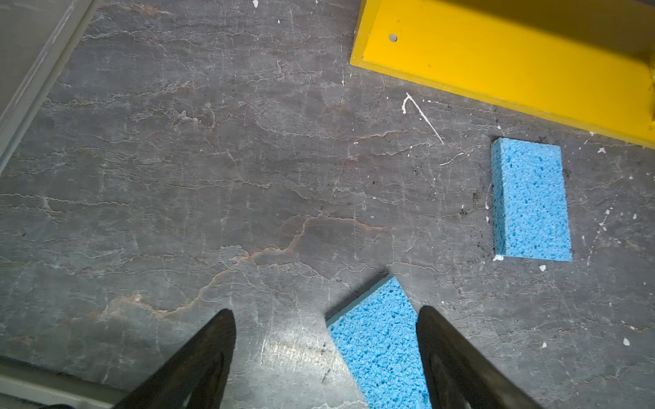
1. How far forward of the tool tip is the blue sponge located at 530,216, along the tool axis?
Around 14.4 centimeters
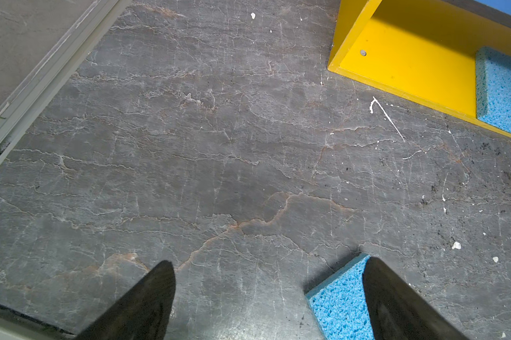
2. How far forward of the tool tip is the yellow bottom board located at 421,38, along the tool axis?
Around 30.9 centimeters
